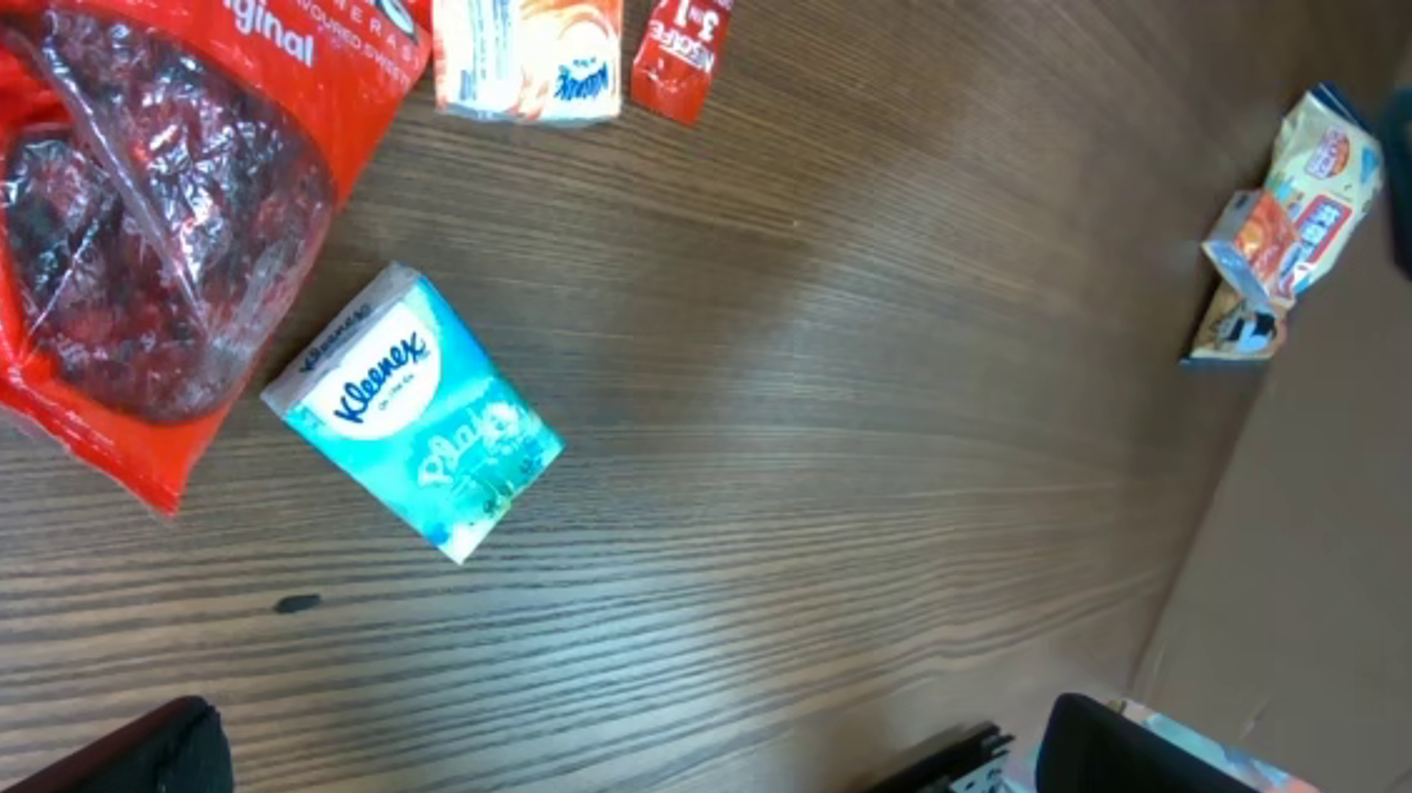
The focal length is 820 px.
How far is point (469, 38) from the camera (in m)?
0.190
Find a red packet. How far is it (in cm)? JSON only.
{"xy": [674, 63], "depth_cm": 26.0}
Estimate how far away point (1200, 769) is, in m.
0.073
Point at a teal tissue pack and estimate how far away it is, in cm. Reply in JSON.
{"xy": [396, 399], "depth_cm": 21.1}
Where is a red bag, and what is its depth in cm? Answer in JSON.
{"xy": [101, 151], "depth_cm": 13.7}
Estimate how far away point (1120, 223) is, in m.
0.513
